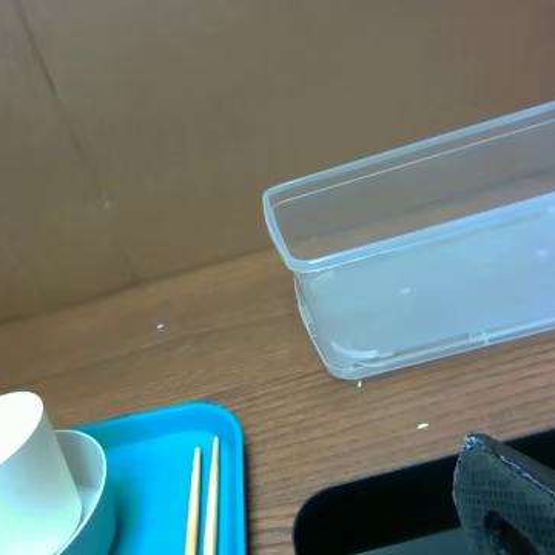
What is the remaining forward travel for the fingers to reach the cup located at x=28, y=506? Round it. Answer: Approximately 5 inches.
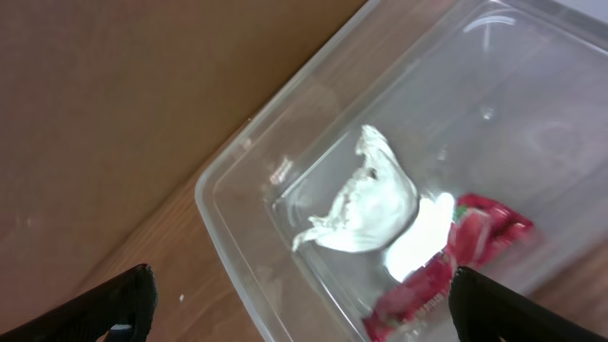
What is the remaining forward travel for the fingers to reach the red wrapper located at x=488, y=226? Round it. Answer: Approximately 4 inches.
